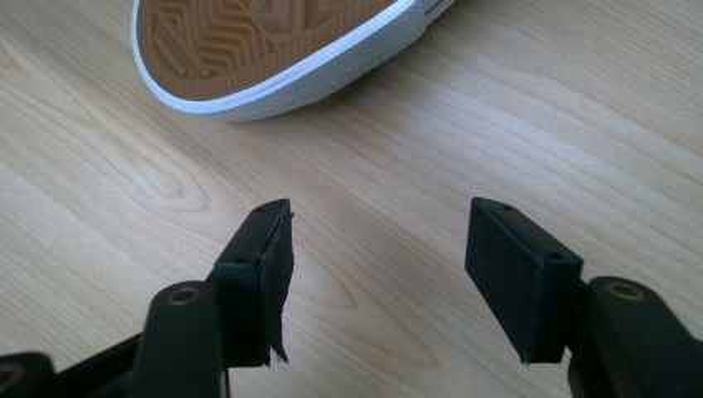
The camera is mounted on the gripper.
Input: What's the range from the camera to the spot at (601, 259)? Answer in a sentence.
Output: From where the picture was taken, the spot at (601, 259) is about 14.6 centimetres away.
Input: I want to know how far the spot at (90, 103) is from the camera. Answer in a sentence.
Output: The spot at (90, 103) has a depth from the camera of 16.7 centimetres.
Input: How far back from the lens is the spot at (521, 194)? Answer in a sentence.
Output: Relative to the camera, the spot at (521, 194) sits at a depth of 15.1 centimetres.
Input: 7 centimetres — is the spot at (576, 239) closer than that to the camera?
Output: nope
